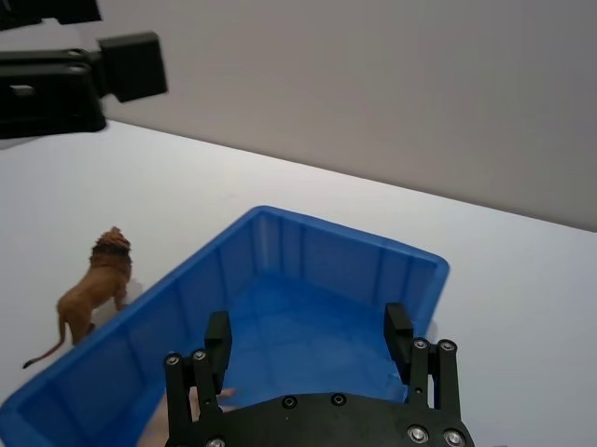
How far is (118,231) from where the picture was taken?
32.1 cm

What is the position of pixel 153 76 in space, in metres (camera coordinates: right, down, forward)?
(-0.049, -0.050, 0.125)

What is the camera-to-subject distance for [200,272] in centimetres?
28.7

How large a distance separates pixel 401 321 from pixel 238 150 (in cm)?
52.4

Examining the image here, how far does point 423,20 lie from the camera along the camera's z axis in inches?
16.42

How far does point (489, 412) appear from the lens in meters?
0.259

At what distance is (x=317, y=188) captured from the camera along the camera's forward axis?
20.48 inches

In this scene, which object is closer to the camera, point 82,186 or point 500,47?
point 500,47

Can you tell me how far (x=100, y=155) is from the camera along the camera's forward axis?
23.98 inches

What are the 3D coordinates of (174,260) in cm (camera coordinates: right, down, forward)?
(-13.3, 4.0, 40.1)

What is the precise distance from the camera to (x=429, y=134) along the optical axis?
0.477 meters

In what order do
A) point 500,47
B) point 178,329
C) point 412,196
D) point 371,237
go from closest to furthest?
point 178,329
point 371,237
point 500,47
point 412,196

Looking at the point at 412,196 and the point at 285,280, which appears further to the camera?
the point at 412,196

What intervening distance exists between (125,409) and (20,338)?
5.62 inches

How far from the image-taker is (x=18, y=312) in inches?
13.53

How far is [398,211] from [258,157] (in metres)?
0.256

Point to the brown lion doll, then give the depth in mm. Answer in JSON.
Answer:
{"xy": [94, 290], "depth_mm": 294}

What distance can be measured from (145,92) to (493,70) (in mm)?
412
